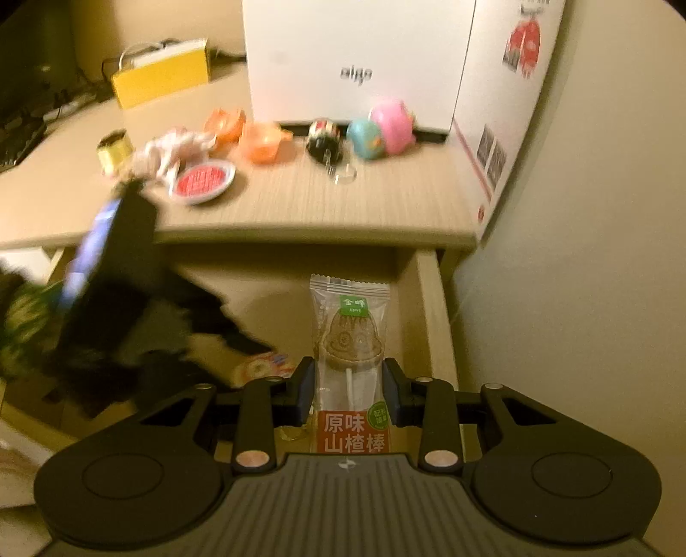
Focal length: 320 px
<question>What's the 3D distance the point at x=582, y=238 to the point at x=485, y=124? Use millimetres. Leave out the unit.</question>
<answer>133</answer>
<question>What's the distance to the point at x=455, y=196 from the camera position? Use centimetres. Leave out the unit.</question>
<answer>26.6</answer>
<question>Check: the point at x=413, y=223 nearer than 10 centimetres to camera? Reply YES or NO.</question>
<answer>NO.</answer>
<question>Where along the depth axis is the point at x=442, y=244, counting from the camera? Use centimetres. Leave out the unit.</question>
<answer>25.0</answer>
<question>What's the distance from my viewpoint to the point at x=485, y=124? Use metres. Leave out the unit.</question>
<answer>0.210</answer>
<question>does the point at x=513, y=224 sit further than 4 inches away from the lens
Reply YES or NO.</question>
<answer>YES.</answer>
